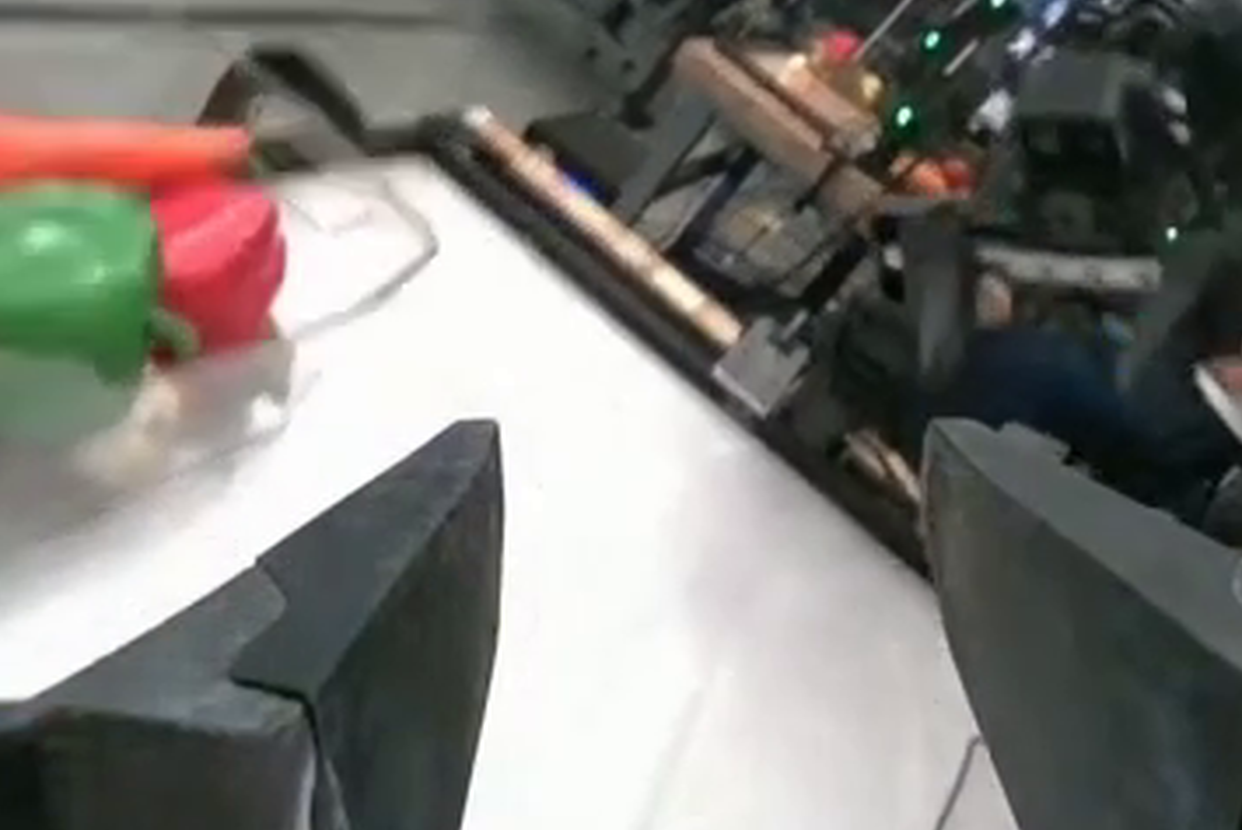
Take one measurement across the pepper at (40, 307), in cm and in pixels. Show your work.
Physical size ≈ 8.0 cm
Endpoints: (40, 183), (40, 443)
Size in pixels = 443 - 183 = 260 px
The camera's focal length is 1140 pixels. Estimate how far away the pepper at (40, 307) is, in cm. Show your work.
Distance = focal length * physical size / size in pixels = 1140 * 8.0 / 260 = 35.1 cm
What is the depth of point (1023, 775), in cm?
8.5
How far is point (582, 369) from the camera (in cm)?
74.3
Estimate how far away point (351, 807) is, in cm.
6.4
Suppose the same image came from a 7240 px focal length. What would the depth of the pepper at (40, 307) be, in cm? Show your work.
Distance = focal length * physical size / size in pixels = 7240 * 8.0 / 260 = 222.8 cm
